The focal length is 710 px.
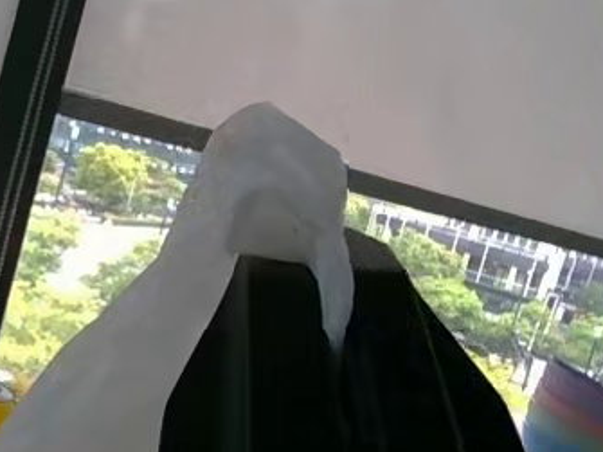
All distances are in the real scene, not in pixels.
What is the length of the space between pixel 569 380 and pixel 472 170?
14.53 inches

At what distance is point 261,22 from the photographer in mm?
836

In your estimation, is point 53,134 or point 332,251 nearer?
point 332,251

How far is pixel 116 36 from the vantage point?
775 millimetres

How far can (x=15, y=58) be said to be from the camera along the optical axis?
2.337ft

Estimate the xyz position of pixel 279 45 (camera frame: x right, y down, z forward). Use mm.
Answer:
(-26, -217, 850)

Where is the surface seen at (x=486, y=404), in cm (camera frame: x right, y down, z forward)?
(1.7, 1.6, 6.9)

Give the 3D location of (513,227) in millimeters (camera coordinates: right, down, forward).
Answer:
(296, 1, 1032)

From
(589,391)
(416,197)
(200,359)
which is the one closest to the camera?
(200,359)

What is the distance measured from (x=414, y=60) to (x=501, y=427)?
0.886 meters

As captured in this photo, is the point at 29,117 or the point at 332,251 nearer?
the point at 332,251

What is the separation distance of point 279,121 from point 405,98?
845 mm

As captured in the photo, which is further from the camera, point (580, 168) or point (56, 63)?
point (580, 168)

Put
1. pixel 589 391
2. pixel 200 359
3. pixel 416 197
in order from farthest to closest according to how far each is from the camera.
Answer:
1. pixel 416 197
2. pixel 589 391
3. pixel 200 359

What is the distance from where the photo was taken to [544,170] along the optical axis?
1.021 m

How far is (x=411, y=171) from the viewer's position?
3.111 ft

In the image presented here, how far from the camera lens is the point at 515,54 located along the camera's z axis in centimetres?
96.2

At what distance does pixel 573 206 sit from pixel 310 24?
18.65 inches

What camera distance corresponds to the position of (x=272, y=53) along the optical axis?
2.785ft

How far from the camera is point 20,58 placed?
2.343 ft

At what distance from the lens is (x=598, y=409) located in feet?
2.170

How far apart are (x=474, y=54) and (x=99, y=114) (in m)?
0.486
